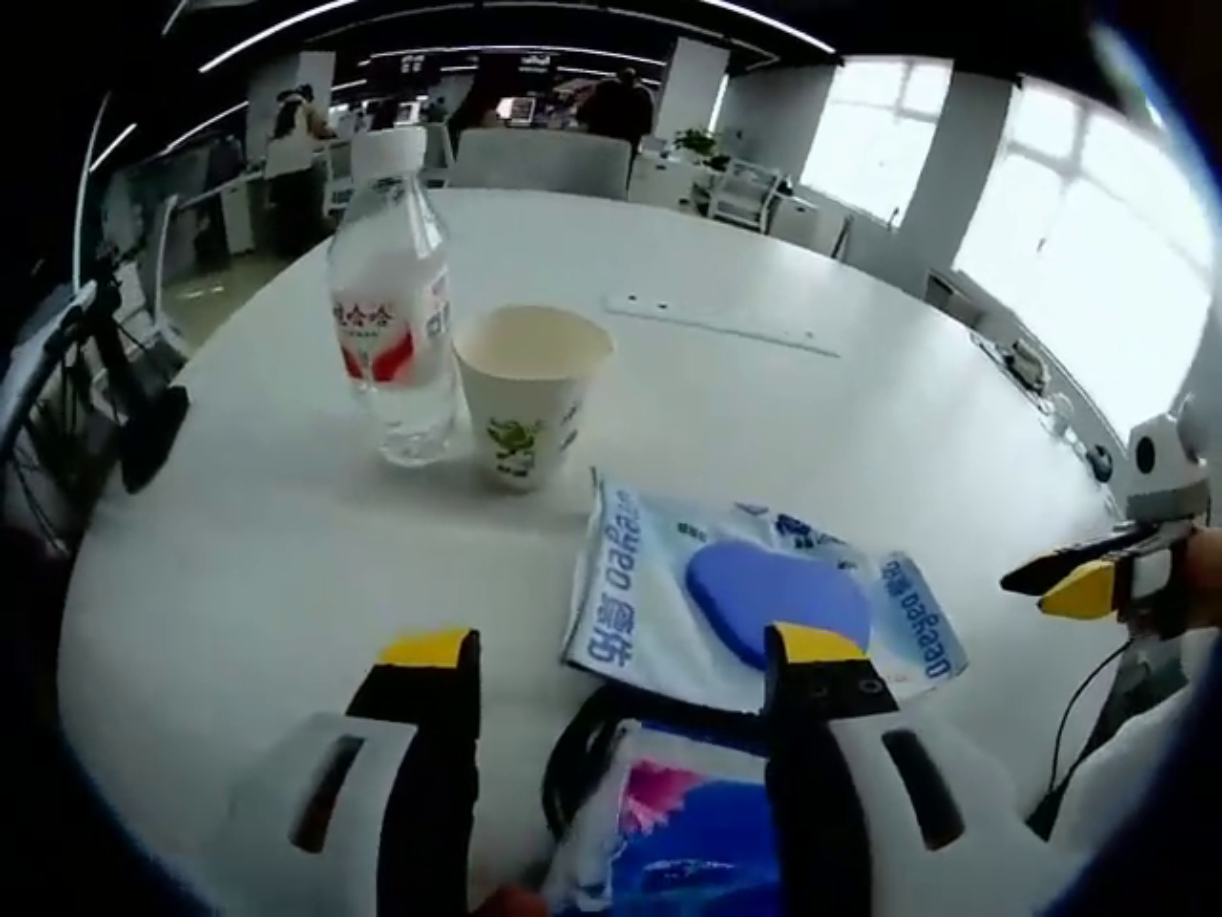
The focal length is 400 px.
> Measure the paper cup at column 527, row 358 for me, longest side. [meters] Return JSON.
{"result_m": 0.089}
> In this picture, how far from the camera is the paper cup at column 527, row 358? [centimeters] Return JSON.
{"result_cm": 20.3}
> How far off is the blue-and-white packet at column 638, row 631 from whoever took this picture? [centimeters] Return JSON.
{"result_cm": 13.8}
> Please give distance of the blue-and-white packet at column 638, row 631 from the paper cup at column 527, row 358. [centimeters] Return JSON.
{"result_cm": 14.3}
